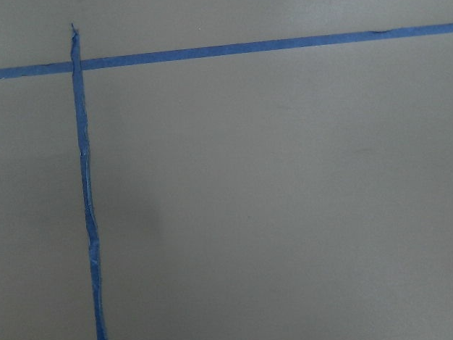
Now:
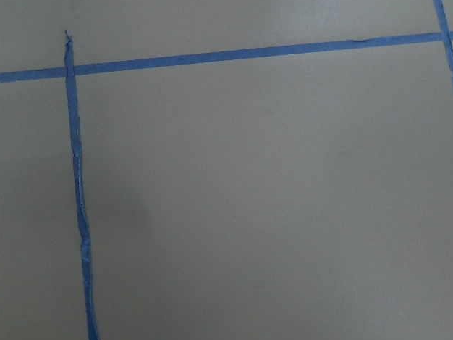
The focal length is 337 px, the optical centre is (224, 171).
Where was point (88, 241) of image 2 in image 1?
[97, 242]
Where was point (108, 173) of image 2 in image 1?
[116, 172]
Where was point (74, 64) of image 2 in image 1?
[81, 58]
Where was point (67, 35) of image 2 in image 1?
[73, 28]
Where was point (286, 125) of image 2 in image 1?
[302, 121]
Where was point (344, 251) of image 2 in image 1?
[364, 254]
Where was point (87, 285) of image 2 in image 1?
[96, 289]
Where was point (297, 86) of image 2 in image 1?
[314, 80]
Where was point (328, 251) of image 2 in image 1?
[347, 253]
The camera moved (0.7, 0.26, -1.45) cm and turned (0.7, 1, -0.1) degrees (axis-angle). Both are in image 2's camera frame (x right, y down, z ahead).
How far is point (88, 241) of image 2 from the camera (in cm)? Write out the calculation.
Match in image 1: (97, 242)
Lens distortion: small
Corrected for the turn = (97, 242) rotated by (-0.7, -1, 0.1) degrees = (90, 247)
Disparity in y = 247 − 241 = 6 px, too small to triangulate
Depth by eye ≈ 31.1 cm
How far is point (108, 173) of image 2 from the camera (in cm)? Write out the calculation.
Match in image 1: (116, 172)
Lens distortion: small
Corrected for the turn = (116, 172) rotated by (-0.7, -1, 0.1) degrees = (109, 176)
Disparity in y = 176 − 173 = 3 px, too small to triangulate
Depth by eye ≈ 32.0 cm
